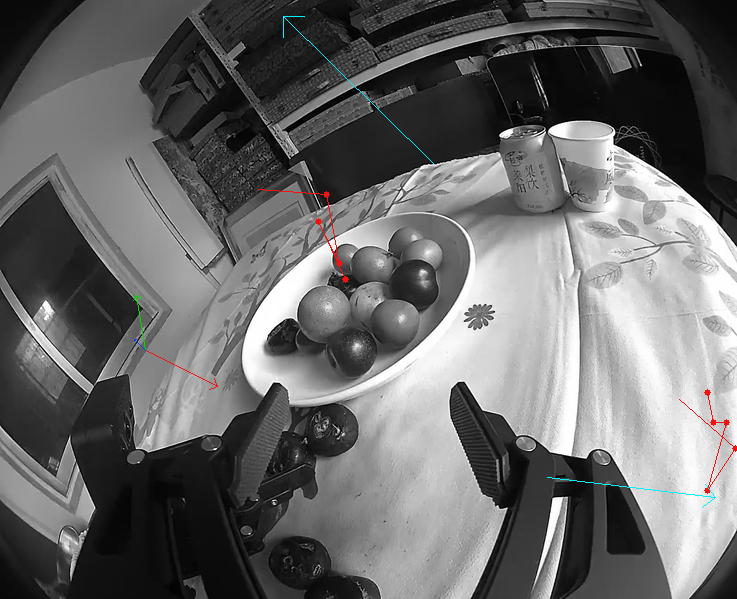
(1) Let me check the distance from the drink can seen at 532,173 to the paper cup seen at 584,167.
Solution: 58 mm
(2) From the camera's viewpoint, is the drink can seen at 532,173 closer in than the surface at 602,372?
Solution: No
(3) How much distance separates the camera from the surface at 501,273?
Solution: 231 mm
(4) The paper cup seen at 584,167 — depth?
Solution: 183 mm
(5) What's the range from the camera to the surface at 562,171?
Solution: 244 mm
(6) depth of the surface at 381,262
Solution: 267 mm
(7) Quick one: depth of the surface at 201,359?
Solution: 410 mm
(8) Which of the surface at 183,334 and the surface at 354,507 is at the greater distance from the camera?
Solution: The surface at 183,334
